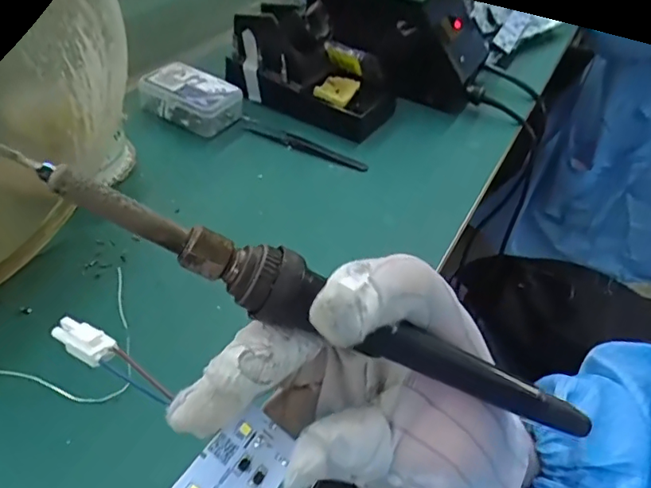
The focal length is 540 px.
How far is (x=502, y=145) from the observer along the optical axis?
1.793 ft

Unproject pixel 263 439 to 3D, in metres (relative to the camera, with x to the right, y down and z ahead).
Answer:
(-0.019, 0.060, 0.166)

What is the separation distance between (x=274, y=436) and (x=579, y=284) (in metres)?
0.780

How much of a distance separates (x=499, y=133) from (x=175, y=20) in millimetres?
773

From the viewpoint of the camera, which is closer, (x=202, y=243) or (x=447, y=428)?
(x=202, y=243)

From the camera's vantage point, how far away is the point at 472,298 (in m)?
0.766

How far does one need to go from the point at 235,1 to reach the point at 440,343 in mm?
907

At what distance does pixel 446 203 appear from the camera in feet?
1.852

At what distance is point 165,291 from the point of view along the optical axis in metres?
0.359

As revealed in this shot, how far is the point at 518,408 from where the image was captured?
18.6cm

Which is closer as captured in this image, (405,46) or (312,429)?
(312,429)

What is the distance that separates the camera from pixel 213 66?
0.570 metres

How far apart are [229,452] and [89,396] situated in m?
0.166

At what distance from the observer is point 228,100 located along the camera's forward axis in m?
0.502

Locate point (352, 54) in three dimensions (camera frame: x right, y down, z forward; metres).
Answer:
(0.028, -0.197, 0.558)

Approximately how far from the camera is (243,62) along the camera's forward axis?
549 mm

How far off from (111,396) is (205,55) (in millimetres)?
398

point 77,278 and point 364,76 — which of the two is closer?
point 77,278

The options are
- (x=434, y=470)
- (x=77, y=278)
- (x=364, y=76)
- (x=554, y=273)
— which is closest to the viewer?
(x=434, y=470)

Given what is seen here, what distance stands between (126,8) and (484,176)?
904mm

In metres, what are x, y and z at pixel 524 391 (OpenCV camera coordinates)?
(0.069, 0.051, 0.186)

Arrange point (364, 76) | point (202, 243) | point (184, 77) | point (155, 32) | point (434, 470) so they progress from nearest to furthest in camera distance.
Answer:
point (202, 243), point (434, 470), point (184, 77), point (364, 76), point (155, 32)

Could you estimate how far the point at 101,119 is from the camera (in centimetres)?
36.0
